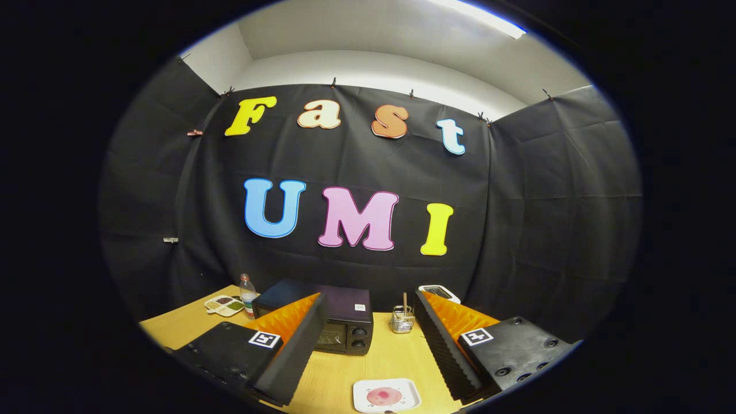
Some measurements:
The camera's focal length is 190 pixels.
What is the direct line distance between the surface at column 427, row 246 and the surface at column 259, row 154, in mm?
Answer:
1022 mm.
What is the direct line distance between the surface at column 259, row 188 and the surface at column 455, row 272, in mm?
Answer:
1163 mm.
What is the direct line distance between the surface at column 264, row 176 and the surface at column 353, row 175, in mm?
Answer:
453 mm.
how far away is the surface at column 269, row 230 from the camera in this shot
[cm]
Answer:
78.4 cm.
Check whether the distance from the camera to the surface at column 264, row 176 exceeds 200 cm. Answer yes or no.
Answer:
No.
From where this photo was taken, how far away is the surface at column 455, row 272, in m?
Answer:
0.920 m.
